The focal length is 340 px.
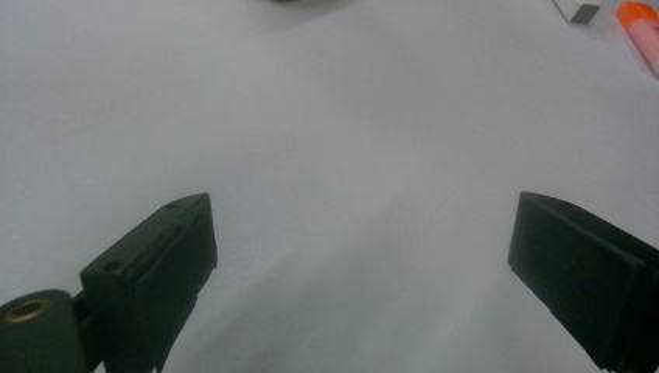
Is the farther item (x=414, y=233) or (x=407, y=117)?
(x=407, y=117)

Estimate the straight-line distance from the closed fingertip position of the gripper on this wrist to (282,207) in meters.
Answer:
0.05

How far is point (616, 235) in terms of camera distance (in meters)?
0.07

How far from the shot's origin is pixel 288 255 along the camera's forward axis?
140 mm

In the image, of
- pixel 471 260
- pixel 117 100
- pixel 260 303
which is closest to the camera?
pixel 260 303

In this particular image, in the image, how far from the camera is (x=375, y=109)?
0.667 ft

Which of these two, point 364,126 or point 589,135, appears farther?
point 589,135

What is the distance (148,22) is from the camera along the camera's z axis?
229 mm

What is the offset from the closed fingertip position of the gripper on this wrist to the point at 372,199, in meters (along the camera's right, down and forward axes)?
(0.011, -0.001, 0.049)

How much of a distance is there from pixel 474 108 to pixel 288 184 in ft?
0.44

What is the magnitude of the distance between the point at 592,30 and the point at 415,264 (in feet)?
1.06

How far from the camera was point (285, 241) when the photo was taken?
0.14 m

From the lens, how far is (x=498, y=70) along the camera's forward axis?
0.812 ft

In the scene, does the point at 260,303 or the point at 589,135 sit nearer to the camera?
the point at 260,303

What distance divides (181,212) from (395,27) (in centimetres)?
24.7

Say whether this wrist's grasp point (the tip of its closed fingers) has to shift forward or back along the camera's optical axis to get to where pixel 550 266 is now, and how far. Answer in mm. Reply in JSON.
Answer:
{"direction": "back", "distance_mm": 35}

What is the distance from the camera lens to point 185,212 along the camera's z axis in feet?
0.26

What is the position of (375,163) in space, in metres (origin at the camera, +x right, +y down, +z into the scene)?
(0.024, -0.012, 0.177)

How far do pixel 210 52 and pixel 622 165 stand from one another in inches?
10.41

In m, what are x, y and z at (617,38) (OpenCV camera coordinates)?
(0.264, -0.137, 0.308)

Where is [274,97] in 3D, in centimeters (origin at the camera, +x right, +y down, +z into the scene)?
(-3.3, -5.3, 19.8)

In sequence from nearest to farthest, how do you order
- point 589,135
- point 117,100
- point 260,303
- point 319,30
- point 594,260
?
point 594,260
point 260,303
point 117,100
point 589,135
point 319,30

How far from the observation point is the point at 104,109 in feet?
0.58

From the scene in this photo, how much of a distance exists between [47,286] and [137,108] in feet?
0.32

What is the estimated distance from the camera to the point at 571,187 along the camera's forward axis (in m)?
0.18

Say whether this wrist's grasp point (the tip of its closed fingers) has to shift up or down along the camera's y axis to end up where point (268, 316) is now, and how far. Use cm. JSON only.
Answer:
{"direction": "down", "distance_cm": 4.0}
